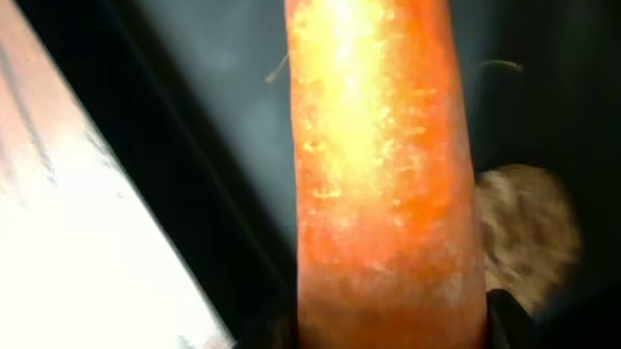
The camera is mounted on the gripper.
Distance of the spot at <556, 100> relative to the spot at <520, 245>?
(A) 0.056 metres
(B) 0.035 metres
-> A
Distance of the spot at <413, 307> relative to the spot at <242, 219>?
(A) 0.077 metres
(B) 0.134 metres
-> B
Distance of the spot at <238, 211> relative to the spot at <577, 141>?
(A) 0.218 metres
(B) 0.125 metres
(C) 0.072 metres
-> B
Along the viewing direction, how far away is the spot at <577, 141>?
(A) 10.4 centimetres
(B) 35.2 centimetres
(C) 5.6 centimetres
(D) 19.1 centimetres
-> D
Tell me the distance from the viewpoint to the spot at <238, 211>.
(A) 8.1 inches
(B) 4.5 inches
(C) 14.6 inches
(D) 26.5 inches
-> A
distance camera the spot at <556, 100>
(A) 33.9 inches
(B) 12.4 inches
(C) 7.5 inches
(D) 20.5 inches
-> C
